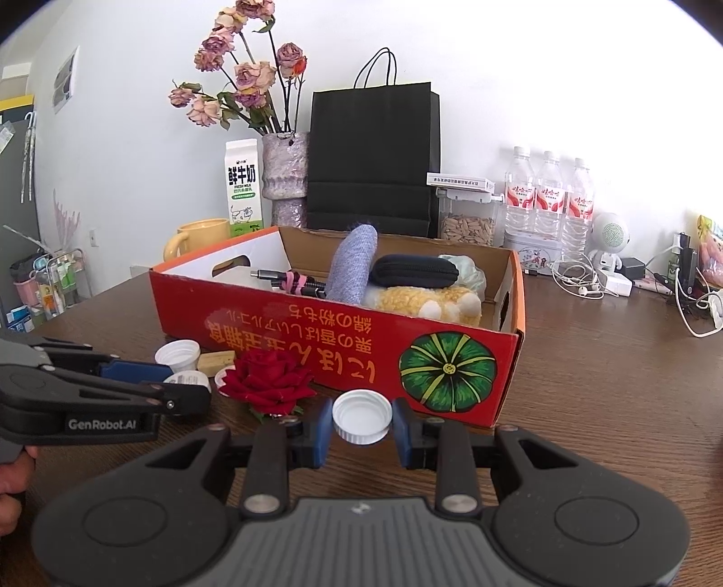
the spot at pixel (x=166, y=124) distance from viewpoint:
0.820 metres.
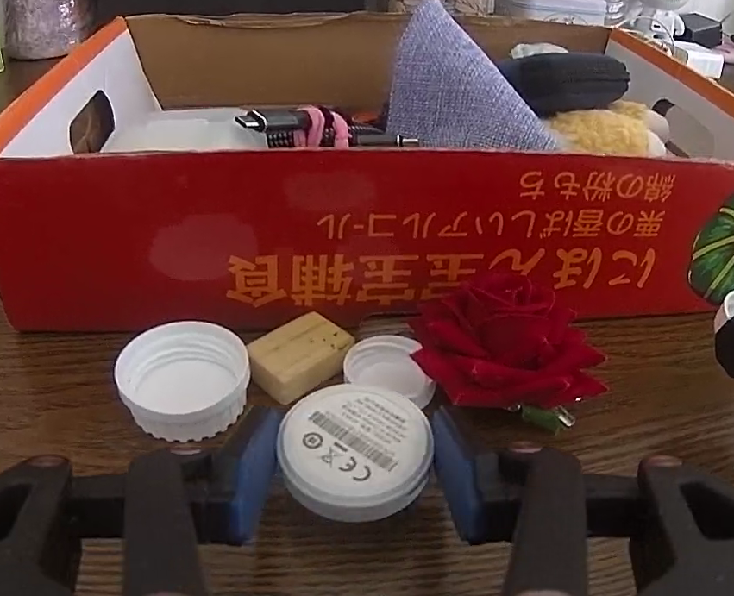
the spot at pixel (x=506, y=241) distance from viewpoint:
0.209 metres.
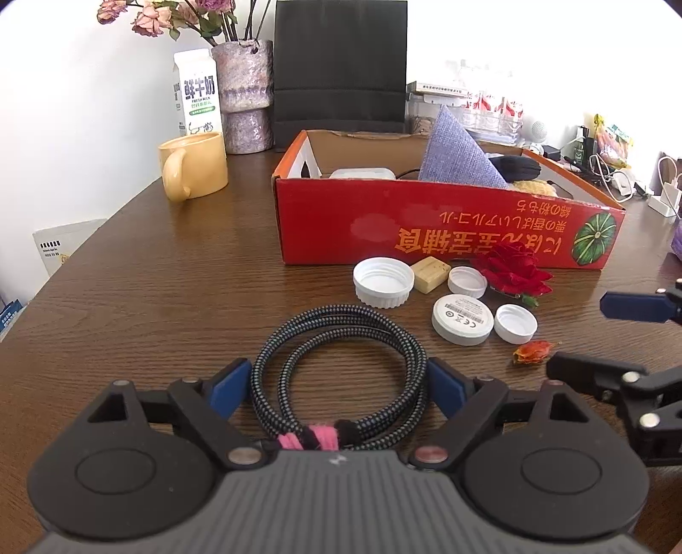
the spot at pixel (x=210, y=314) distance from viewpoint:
0.202 metres.
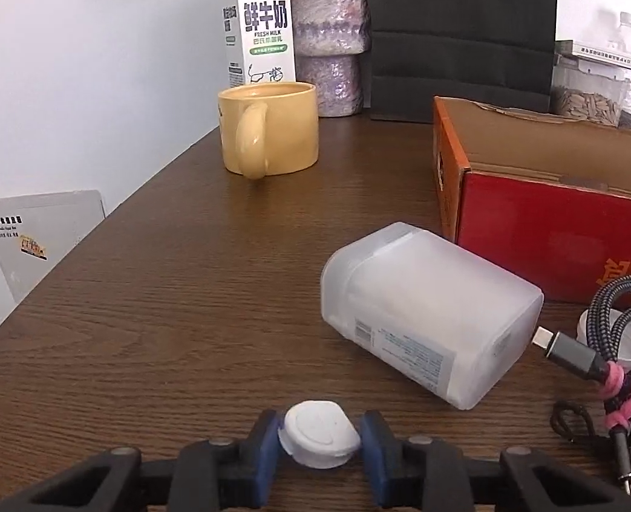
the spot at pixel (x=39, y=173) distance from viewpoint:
0.871 metres.
